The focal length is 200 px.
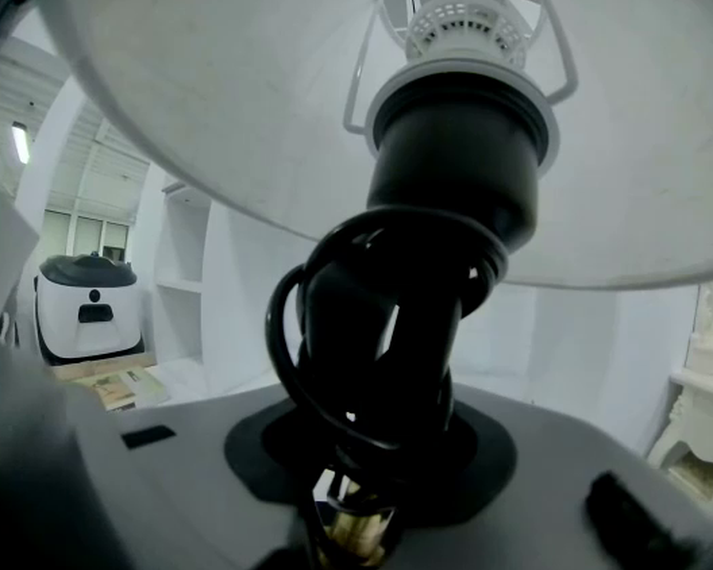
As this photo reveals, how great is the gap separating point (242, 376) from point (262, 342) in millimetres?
107

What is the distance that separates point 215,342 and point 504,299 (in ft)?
2.230

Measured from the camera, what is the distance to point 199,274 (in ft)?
1.958

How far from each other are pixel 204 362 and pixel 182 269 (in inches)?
13.58

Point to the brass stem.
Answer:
[350, 538]

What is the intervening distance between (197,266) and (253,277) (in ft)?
0.923

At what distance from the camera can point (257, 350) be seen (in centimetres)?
52.5

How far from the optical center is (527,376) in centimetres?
39.3

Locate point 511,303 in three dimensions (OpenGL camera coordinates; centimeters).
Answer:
(37.7, -5.0, -42.2)

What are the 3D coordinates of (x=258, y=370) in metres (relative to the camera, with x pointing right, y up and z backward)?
(-0.275, -0.242, -0.529)

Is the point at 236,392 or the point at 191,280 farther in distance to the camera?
the point at 191,280

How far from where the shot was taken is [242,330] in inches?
18.62

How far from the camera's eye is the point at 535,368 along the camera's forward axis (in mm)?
370

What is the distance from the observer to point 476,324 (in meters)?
0.450

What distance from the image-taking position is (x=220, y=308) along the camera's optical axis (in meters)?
0.413

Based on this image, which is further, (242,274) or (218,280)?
(242,274)

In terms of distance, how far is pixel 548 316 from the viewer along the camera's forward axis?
0.344 metres

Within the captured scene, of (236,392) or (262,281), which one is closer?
(236,392)
